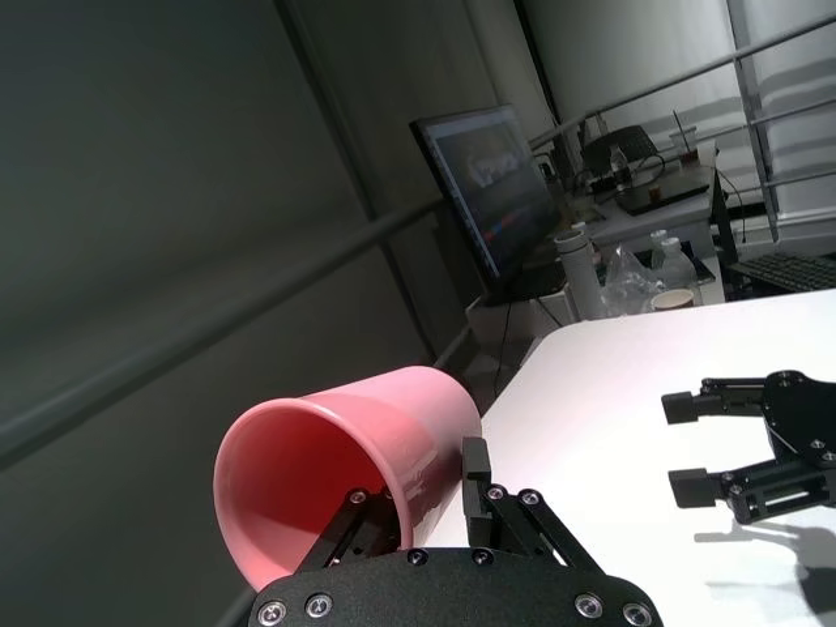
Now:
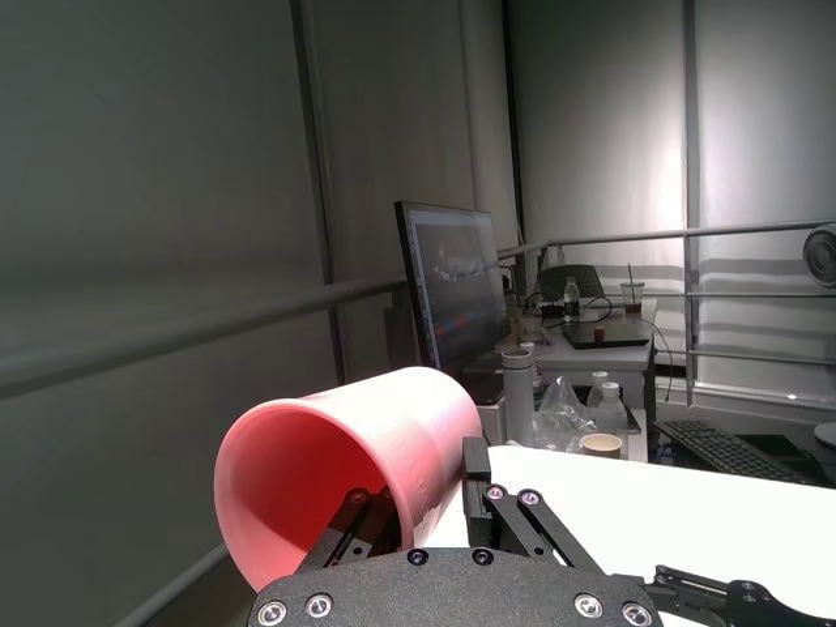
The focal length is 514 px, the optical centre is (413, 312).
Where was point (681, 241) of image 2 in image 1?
[731, 66]
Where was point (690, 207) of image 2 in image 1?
[735, 24]
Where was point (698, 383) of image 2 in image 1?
[781, 215]
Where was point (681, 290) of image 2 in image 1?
[742, 122]
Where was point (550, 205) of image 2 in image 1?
[578, 74]
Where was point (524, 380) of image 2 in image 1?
[583, 260]
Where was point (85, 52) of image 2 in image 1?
[91, 73]
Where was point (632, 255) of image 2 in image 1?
[679, 100]
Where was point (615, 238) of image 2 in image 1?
[657, 87]
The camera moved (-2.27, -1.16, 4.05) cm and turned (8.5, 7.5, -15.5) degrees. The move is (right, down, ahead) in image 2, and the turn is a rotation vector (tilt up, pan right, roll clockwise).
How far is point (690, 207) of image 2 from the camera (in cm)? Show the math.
Match in image 1: (735, 24)
Lens distortion: small
Without the rotation = (735, 24) rotated by (-8.5, -7.5, 15.5) degrees = (681, 207)
Disparity in x = 681 − 690 = -9 px, too small to triangulate
Estimated depth ≈ 260.6 cm
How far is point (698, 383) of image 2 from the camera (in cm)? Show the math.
Match in image 1: (781, 215)
Lens distortion: small
Without the rotation = (781, 215) rotated by (-8.5, -7.5, 15.5) degrees = (689, 381)
Disparity in x = 689 − 698 = -9 px, too small to triangulate
Estimated depth ≈ 277.9 cm
